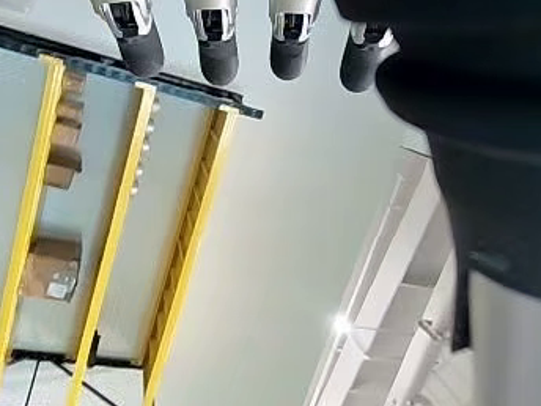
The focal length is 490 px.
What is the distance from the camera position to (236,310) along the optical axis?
261.2 centimetres

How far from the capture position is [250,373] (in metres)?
2.782

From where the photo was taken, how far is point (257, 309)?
8.689 feet

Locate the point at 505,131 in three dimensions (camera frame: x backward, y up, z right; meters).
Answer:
(-0.065, 0.009, 0.030)

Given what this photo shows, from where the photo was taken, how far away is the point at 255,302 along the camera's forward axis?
8.627 ft

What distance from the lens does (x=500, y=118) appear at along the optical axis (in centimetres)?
6.5

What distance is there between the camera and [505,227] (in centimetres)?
7.5

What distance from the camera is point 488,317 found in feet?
0.278

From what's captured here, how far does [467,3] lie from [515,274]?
0.135 feet

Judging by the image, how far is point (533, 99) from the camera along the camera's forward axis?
0.206 ft

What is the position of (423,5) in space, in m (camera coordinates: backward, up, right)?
(-0.064, 0.025, 0.019)

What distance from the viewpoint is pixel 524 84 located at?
0.063 metres

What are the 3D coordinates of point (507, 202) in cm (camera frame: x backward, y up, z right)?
(-7.3, 0.0, 3.4)
